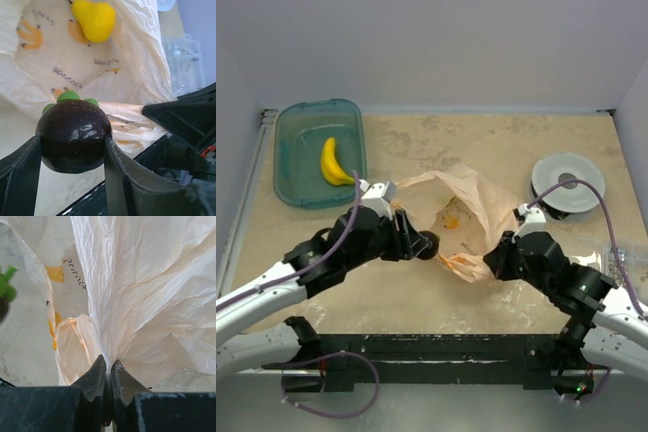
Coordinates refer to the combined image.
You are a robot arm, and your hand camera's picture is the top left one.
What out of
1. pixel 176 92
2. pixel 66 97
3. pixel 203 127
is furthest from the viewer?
pixel 176 92

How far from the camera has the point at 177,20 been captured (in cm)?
64.1

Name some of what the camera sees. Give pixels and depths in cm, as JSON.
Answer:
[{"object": "bag", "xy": [70, 67], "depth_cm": 35.9}, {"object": "yellow-orange fruit", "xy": [95, 18], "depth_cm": 33.8}, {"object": "dark round fruit", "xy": [74, 136], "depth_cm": 13.5}]

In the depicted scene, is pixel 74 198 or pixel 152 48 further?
pixel 74 198

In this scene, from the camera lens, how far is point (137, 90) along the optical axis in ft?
0.92

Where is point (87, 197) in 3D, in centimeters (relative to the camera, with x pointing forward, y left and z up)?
(35.9, 3.9, -16.9)

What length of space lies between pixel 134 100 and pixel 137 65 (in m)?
0.06

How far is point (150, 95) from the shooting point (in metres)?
0.26

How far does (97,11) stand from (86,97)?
15.1 cm

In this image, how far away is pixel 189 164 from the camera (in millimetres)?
447

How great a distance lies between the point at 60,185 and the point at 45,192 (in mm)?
29

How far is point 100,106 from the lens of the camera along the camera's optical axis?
0.26 m

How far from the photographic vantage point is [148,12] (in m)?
0.21

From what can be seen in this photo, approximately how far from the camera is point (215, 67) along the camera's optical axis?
655 millimetres

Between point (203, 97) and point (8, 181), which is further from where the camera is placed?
point (203, 97)

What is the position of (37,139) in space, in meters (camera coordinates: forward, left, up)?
(0.127, 0.048, -0.021)

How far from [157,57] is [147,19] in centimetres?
4.6

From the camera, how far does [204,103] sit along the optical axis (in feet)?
0.78
